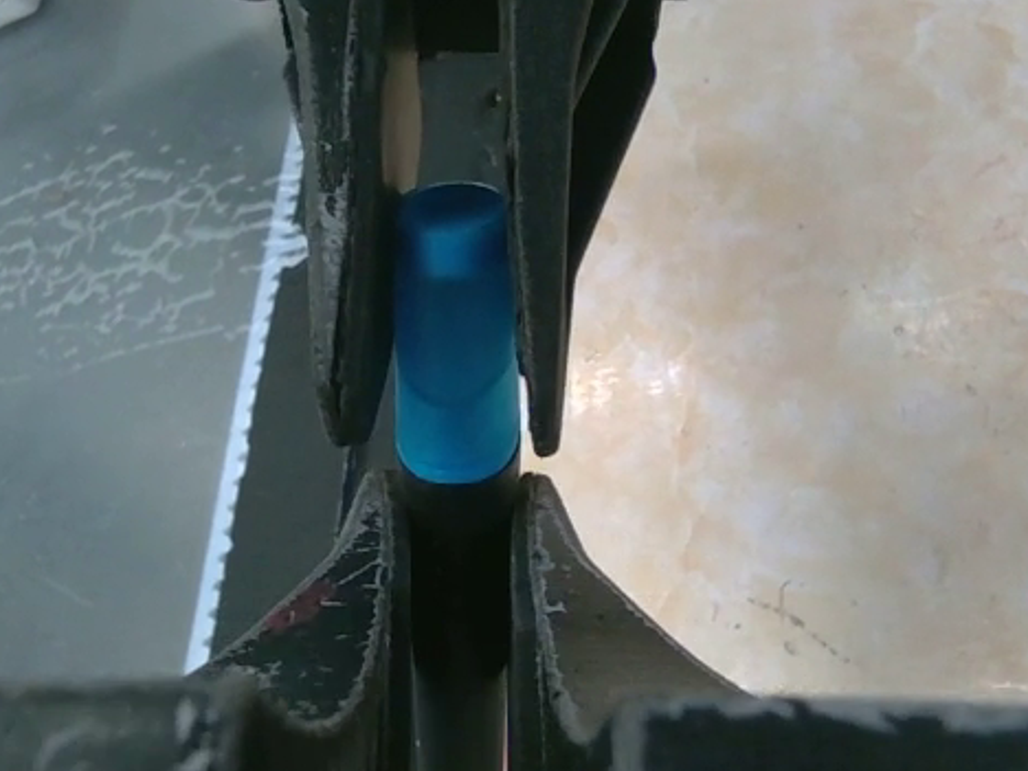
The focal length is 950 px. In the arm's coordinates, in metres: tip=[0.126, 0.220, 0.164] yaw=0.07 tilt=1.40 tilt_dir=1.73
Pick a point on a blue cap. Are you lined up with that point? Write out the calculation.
Blue cap: at (457, 350)
Spot straight below the gripper: (720, 681)
Offset right in the picture ≈ 0.018 m (measured parallel to the ground, though from here the point appears left of the landing spot)
Offset up in the picture ≈ 0.000 m
Picture right, in the arm's axes = (cos(yaw), sin(yaw)) = (cos(0.07), sin(0.07)) = (0.998, 0.070)
Picture up, in the arm's axes = (-sin(yaw), cos(yaw)) = (-0.070, 0.998)
Move = offset right × picture right + offset up × picture up = 0.018 × (0.998, 0.070) + 0.000 × (-0.070, 0.998) = (0.018, 0.001) m
Target = tip + move = (0.126, 0.220) + (0.018, 0.001) = (0.144, 0.221) m
Length of the move = √(0.018² + 0.001²) = 0.018 m
Lined up (within 0.02 m)? 0.018 < 0.02, so yes
